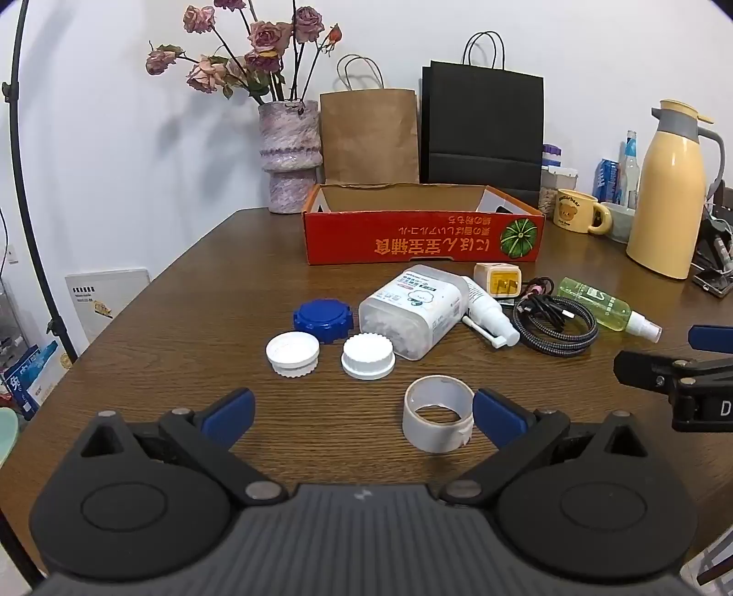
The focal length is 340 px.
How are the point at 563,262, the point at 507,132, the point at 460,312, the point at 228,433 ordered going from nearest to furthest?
the point at 228,433
the point at 460,312
the point at 563,262
the point at 507,132

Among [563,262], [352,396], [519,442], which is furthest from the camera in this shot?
[563,262]

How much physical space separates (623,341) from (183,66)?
1.009m

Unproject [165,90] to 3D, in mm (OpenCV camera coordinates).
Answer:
(-506, -547, 630)

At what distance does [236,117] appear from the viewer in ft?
2.243

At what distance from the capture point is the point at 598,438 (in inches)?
2.62

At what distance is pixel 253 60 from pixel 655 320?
28.35 inches

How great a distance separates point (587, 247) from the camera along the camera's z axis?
52.2cm

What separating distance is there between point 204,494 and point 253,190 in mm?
825

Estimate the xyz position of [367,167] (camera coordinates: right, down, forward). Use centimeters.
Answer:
(0.6, -29.3, 68.1)

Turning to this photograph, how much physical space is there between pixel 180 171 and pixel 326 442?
826 mm

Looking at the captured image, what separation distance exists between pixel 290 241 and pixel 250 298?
0.621 feet

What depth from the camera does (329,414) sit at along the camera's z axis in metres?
0.218

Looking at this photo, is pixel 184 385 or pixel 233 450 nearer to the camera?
pixel 233 450

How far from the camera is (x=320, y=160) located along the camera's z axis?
66.8 cm

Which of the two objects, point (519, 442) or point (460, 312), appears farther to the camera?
point (460, 312)

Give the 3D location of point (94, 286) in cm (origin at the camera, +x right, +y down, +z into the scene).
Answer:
(-90.9, -6.6, 88.3)

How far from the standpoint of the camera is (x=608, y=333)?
0.286m

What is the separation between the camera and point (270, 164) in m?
0.628

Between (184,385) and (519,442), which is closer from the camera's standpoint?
(519,442)

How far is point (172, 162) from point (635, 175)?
1.230m

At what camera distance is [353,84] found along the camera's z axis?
65.1 cm

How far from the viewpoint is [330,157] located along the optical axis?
2.268 ft
